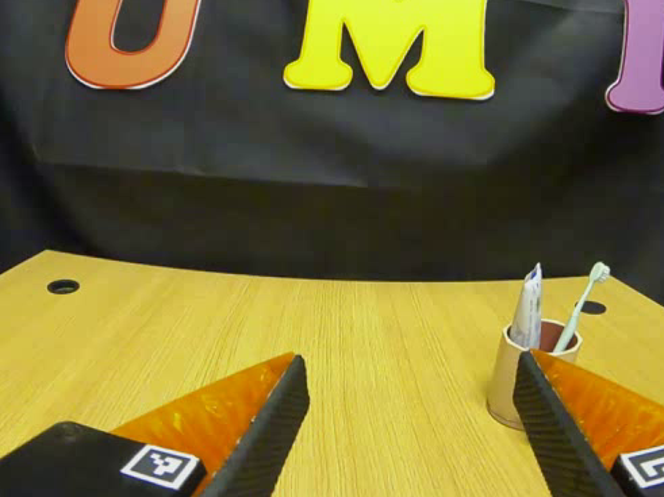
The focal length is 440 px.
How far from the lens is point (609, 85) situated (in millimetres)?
497

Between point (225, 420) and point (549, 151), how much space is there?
59.9 cm

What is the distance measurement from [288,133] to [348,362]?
1.119ft

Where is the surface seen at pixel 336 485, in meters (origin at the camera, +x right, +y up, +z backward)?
(-0.007, -0.201, -0.278)

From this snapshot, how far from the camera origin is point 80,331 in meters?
0.451

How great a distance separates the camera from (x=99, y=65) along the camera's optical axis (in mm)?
544

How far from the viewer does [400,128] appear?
550mm

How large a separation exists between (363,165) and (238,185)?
17.6cm

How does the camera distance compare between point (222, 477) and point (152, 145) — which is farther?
point (152, 145)

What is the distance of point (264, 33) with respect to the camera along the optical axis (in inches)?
20.73

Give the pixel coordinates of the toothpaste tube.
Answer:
[528, 308]

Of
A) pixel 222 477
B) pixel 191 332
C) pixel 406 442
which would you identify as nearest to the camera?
pixel 222 477

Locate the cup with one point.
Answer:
(507, 378)

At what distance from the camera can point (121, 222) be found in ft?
2.041

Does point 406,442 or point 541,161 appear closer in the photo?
point 406,442

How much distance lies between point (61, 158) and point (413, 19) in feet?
1.932

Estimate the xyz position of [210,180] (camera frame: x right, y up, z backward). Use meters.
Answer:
(-0.175, 0.103, -0.589)

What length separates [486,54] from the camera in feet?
1.657

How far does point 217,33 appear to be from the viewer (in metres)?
0.528
